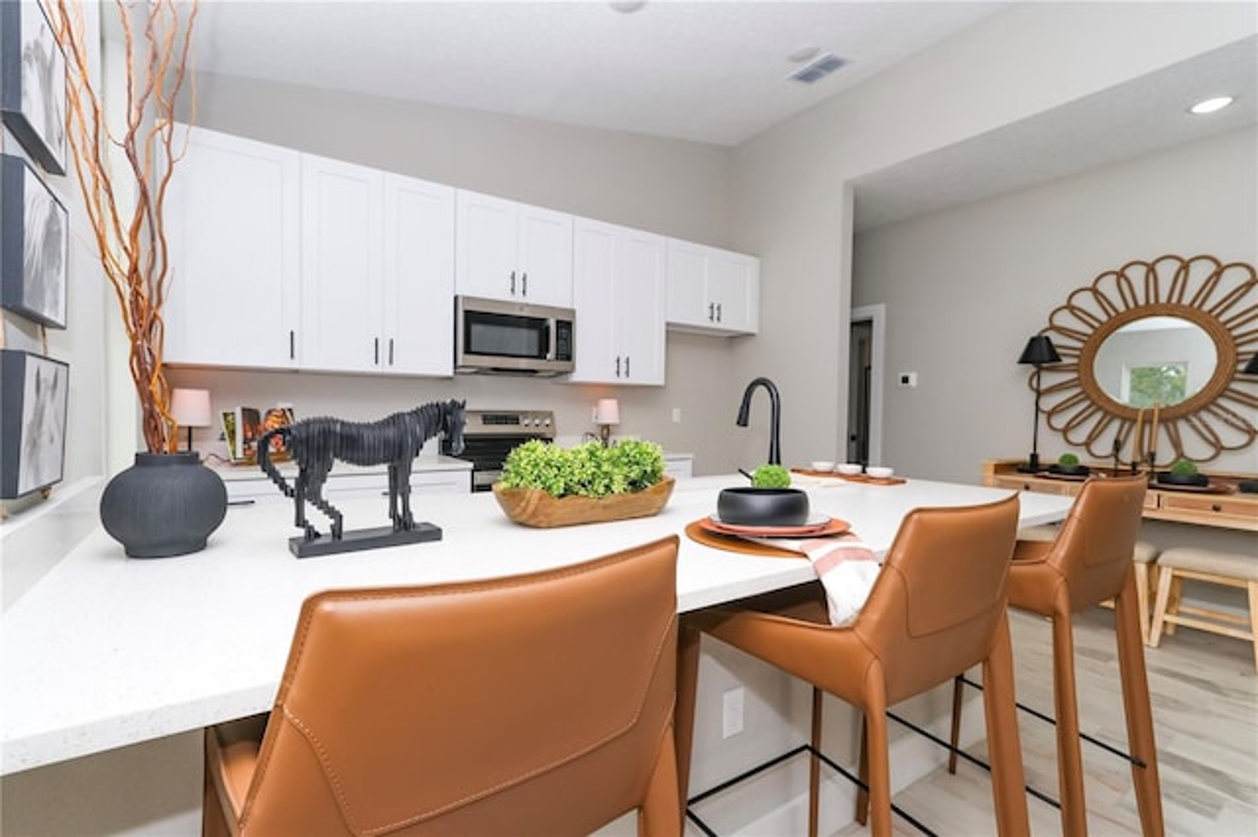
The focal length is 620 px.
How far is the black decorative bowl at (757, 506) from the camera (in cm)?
124.8
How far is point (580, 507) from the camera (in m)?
1.27
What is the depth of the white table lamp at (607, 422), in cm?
409.0
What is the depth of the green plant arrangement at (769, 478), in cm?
132.6
